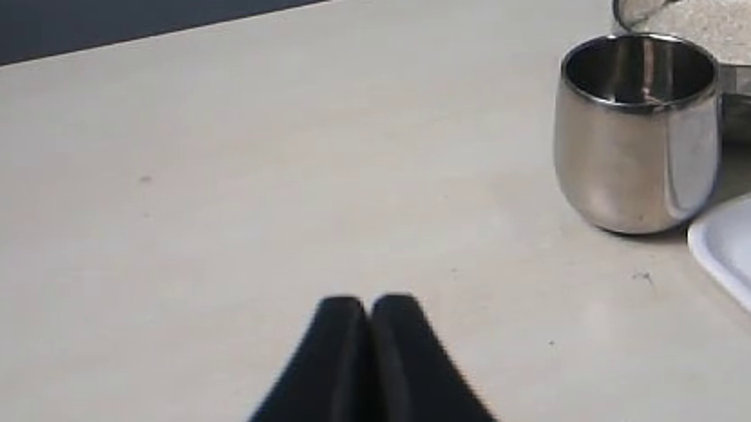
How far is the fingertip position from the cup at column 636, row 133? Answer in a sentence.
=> The gap from the gripper tips to the cup at column 636, row 133 is around 30.9 cm.
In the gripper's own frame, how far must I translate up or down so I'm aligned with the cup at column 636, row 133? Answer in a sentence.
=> The gripper's vertical error to the cup at column 636, row 133, expressed in its own frame, is 7.2 cm down.
